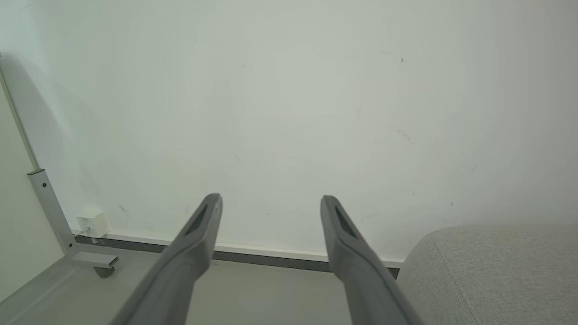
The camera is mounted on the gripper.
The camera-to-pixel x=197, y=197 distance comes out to 78.9 cm.
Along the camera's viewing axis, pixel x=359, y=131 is 63.4 cm out.
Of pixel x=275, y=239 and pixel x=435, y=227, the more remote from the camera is pixel x=275, y=239.
